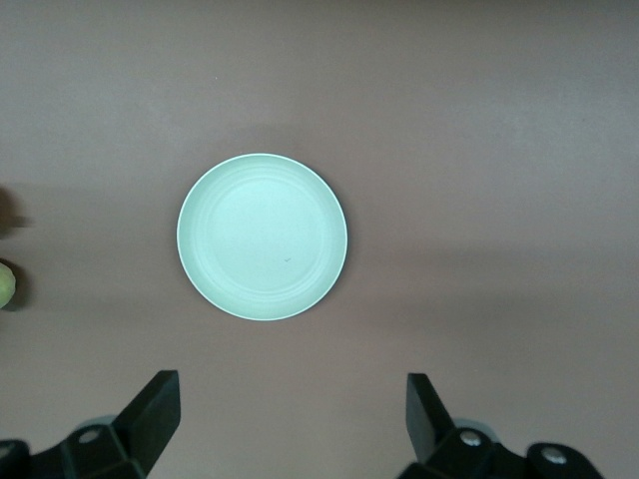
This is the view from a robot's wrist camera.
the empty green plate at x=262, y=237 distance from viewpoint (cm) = 53
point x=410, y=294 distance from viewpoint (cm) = 55
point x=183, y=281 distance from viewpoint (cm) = 55
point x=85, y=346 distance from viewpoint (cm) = 57
